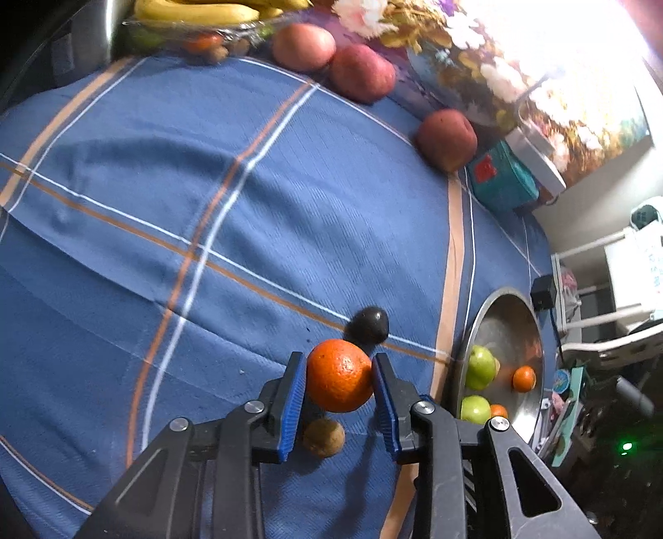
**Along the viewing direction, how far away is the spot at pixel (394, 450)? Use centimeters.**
Roughly 6.4 centimeters.

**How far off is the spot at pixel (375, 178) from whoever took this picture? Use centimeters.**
Maybe 21.4 centimeters.

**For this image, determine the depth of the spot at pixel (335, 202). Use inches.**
The depth is 7.3 inches.

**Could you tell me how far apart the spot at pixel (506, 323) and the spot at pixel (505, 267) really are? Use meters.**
roughly 0.084 meters

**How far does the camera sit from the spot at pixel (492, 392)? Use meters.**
0.245 meters, roughly.

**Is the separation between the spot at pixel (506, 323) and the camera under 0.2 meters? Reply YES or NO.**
NO

